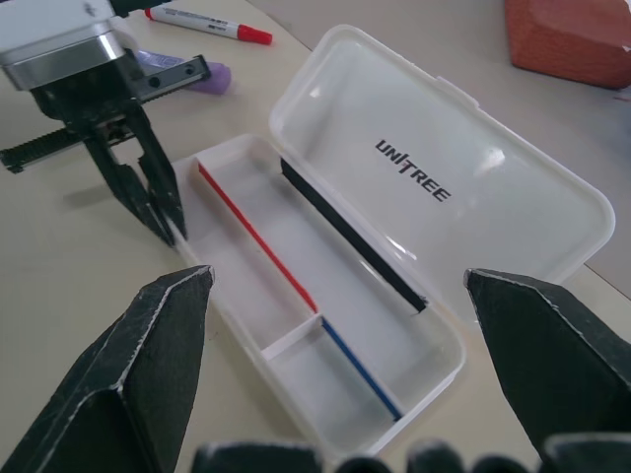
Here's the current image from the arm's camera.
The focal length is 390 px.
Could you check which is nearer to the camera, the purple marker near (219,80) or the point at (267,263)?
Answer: the point at (267,263)
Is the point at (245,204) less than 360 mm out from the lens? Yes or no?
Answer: yes
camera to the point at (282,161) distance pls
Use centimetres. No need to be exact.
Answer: ~26 cm
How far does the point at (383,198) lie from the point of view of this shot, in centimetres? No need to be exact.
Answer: ~23 cm
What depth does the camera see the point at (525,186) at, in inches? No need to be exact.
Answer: ~7 in
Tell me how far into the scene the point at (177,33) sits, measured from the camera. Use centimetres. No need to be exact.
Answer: ~37 cm
